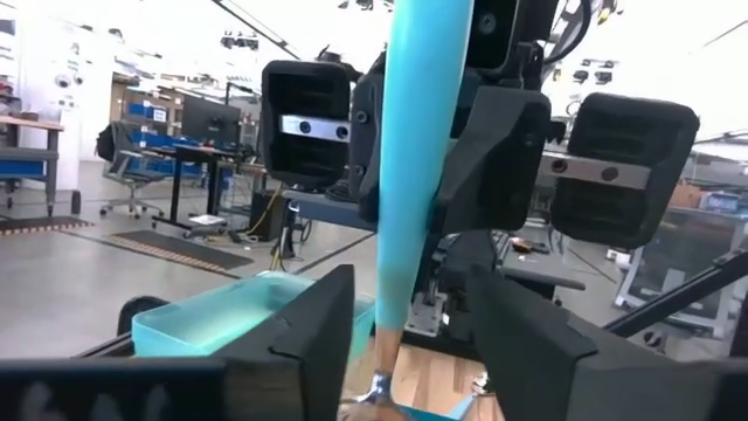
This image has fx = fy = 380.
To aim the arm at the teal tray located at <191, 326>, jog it 0.238 metres to the left and 0.229 metres down.
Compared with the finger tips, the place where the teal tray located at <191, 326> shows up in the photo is lower.
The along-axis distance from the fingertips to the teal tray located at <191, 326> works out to 0.286 metres.
